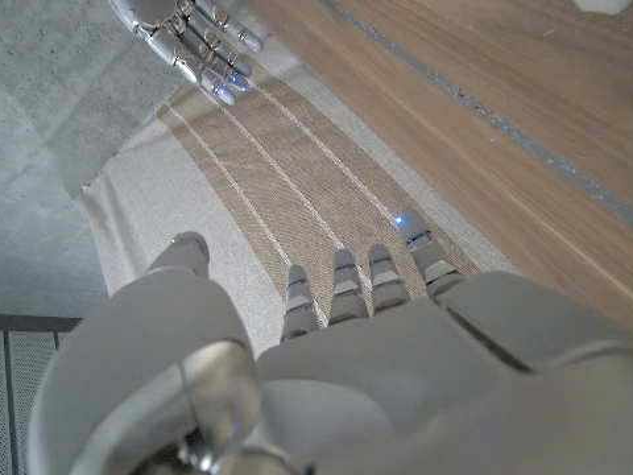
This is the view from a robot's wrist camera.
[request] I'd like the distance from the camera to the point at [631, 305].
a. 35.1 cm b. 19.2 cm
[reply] a
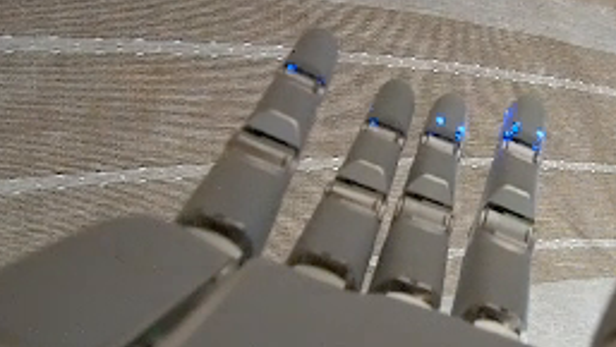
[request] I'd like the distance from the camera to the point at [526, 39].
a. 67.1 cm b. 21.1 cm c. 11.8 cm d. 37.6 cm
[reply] a
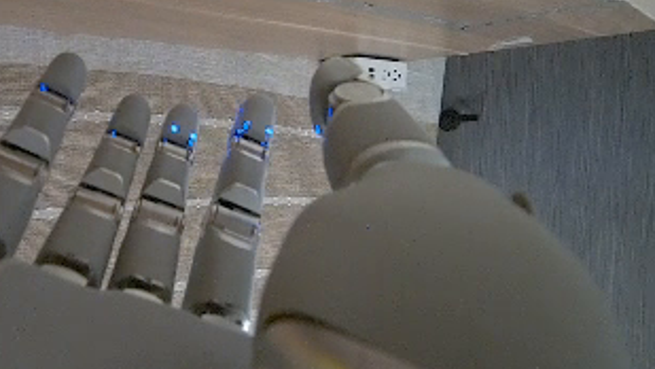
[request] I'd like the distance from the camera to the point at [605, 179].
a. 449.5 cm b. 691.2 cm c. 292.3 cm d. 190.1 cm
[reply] d
